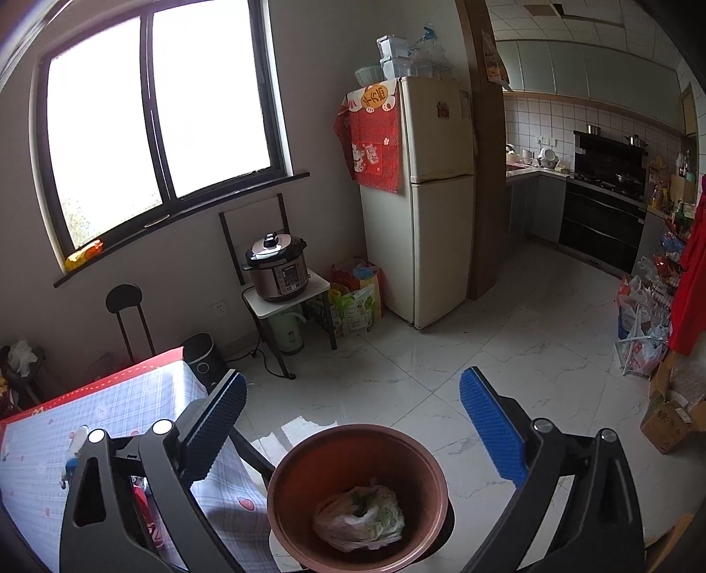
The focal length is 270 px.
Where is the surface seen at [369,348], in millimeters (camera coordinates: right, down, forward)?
(104, 318, 1536)

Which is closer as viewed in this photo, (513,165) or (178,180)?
(178,180)

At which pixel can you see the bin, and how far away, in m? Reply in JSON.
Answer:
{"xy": [358, 485], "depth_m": 0.448}

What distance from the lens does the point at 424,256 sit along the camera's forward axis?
4.379 ft

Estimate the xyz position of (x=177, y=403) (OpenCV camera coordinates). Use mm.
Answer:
(-336, 213, 415)

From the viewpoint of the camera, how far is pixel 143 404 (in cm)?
42.5

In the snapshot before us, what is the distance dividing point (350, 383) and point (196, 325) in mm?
941

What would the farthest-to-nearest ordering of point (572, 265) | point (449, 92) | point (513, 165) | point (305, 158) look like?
1. point (513, 165)
2. point (572, 265)
3. point (305, 158)
4. point (449, 92)

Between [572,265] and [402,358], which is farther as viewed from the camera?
[572,265]

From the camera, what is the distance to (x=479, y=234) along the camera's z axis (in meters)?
1.528

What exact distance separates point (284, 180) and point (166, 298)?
91.9 cm

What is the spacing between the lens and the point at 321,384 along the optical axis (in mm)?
1355

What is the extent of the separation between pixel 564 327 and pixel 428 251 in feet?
3.643

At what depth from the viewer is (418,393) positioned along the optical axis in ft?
4.020

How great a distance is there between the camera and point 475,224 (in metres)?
1.503

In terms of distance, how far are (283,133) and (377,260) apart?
949 millimetres

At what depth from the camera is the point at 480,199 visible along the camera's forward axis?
1.413m

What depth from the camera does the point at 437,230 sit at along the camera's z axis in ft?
4.304
